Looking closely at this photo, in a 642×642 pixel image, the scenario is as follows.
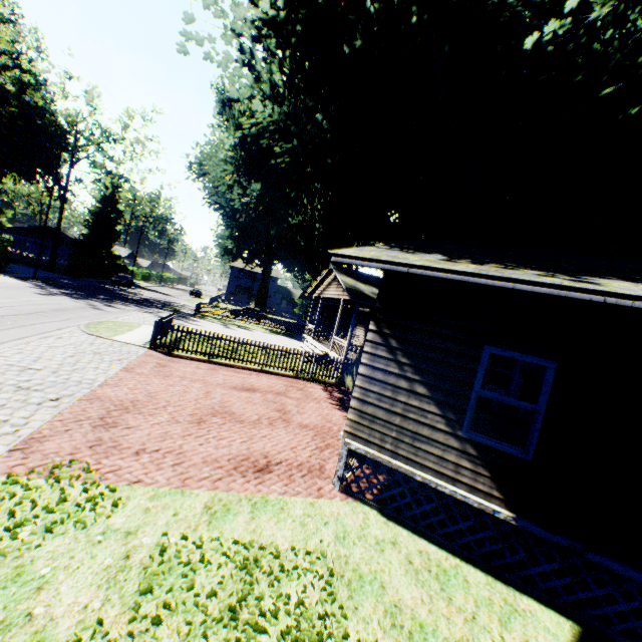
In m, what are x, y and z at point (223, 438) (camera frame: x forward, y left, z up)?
(7.50, 2.29, -2.76)

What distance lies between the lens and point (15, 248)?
6109 centimetres

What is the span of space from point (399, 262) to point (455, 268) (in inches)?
31.7

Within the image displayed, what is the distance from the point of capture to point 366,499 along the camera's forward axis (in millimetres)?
6297

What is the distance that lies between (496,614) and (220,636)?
12.1 feet

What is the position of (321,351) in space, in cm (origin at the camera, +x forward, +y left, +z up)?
(2159, -3, -206)

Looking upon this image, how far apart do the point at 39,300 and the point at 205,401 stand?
16.9 metres

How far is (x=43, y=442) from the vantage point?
5715mm

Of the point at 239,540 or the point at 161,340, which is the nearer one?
the point at 239,540

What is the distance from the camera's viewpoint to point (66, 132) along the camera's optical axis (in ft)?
118

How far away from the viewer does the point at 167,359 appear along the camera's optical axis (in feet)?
43.0

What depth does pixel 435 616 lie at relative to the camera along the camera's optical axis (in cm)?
414

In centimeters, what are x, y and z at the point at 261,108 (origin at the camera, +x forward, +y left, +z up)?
(1130, 210, 747)

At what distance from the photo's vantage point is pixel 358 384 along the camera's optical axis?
6477 millimetres

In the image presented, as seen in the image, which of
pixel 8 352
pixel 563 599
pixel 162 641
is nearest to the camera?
pixel 162 641

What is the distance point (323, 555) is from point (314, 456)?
120 inches

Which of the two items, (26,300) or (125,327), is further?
(26,300)

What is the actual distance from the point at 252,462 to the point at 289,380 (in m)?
7.84

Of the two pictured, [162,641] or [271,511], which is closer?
[162,641]

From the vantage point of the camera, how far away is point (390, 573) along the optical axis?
468 centimetres

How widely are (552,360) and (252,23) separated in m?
11.2

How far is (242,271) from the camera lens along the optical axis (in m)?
68.2

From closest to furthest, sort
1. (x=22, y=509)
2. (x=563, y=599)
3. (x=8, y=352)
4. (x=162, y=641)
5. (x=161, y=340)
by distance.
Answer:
1. (x=162, y=641)
2. (x=22, y=509)
3. (x=563, y=599)
4. (x=8, y=352)
5. (x=161, y=340)
